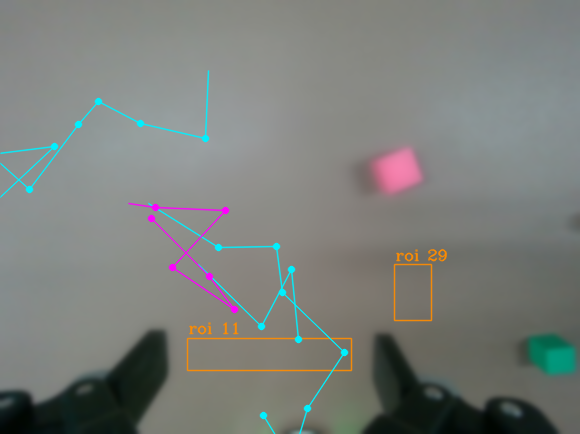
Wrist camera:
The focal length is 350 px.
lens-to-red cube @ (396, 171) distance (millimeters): 570
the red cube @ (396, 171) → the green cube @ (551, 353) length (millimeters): 439
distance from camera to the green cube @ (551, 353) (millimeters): 626
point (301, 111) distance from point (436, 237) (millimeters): 339
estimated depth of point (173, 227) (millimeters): 656
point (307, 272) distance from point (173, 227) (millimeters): 265
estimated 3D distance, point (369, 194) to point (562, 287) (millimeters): 410
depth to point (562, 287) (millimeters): 658
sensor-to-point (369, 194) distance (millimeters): 637
